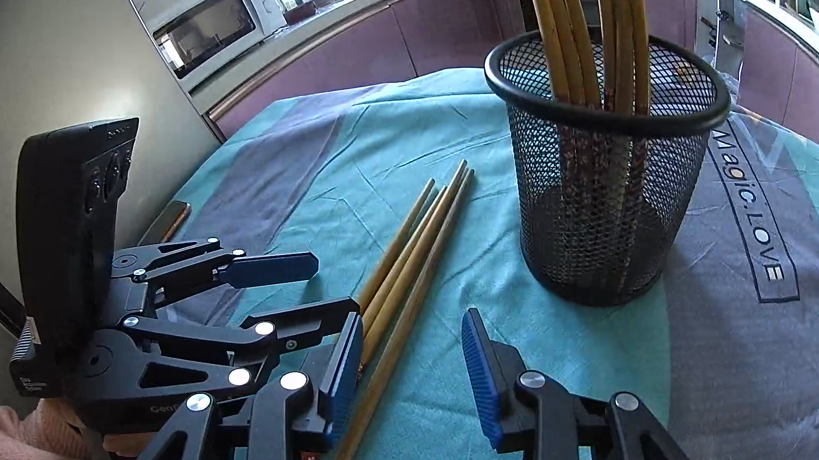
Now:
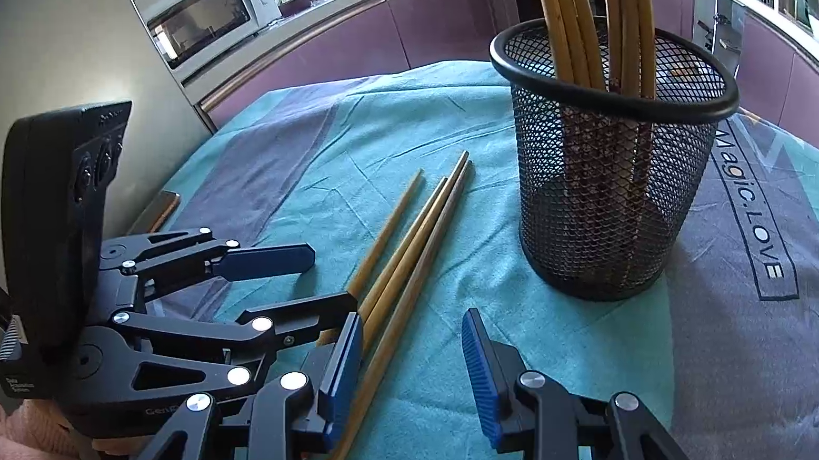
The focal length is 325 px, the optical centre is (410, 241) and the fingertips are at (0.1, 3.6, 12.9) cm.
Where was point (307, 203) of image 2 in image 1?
[316, 213]
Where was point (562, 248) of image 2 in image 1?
[559, 256]
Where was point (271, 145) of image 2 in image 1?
[279, 156]
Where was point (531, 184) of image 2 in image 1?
[528, 196]
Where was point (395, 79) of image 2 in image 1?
[399, 87]
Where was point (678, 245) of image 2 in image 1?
[675, 250]
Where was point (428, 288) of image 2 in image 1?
[431, 295]
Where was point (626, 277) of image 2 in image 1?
[623, 282]
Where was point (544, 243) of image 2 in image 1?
[542, 251]
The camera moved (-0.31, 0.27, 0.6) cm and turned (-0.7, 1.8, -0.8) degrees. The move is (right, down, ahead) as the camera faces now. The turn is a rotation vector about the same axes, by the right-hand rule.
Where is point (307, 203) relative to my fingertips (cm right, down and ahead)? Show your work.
In image 1: (316, 213)
Lens distortion: small
Without the rotation = (316, 213) rotated by (0.7, -1.8, 0.8) degrees = (305, 207)
Parallax in y = 207 - 203 = 4 px, too small to triangulate
Estimated depth ≈ 22.4 cm
Right of the camera ≈ -7.4 cm
Down from the camera ≈ -2.8 cm
Offset = (right, down, depth) - fingertips = (-7.4, -2.8, 22.4) - (0.1, 3.6, 12.9) = (-7.5, -6.4, 9.5) cm
Would the fingertips close on that exact spot? no
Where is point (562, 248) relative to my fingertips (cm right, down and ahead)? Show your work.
In image 1: (559, 256)
Lens distortion: small
Without the rotation = (559, 256) rotated by (0.7, -1.8, 0.8) degrees = (547, 254)
Parallax in x = 547 - 562 = -15 px
Pixels from centre = 547 - 410 = 137 px
Depth = (focal length × move right - pixels from centre × move ahead) / parallax = (325 × (-0.31) - 137 × 0.6) / (-15) = (-100.75 - 82.2) / (-15) = -182.95 / (-15) = 12.2 cm
Right of the camera ≈ 6.2 cm
Down from the camera ≈ 0.3 cm
Offset = (right, down, depth) - fingertips = (6.2, 0.3, 12.2) - (0.1, 3.6, 12.9) = (6.1, -3.3, -0.7) cm
Would the fingertips close on that exact spot? no
